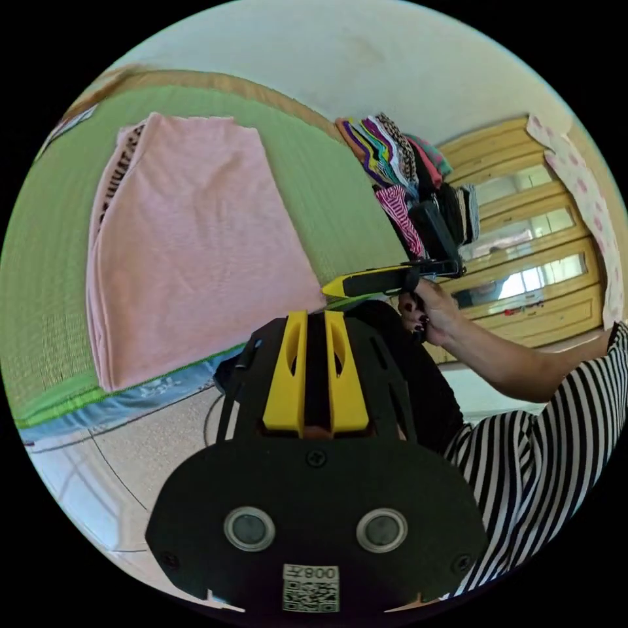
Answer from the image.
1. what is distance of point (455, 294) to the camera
1399 mm
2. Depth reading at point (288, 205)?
346 mm
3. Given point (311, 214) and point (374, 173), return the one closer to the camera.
point (311, 214)
